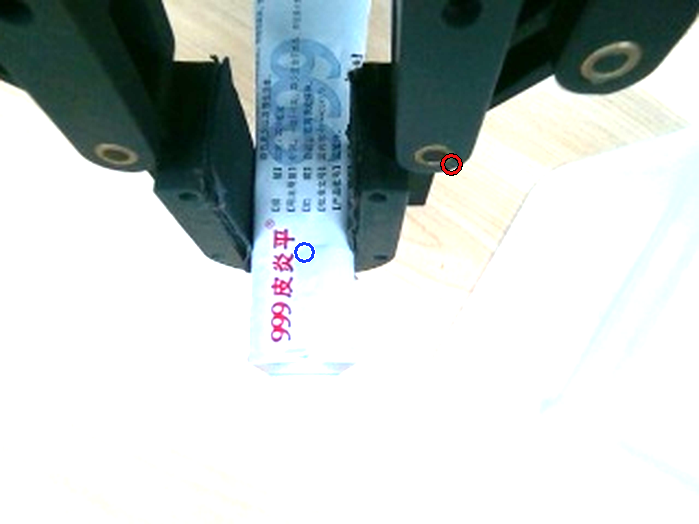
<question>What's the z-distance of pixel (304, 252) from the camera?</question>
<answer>9.0 centimeters</answer>
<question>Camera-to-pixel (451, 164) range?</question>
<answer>7.4 centimeters</answer>
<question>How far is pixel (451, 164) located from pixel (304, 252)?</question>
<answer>3.2 centimeters</answer>
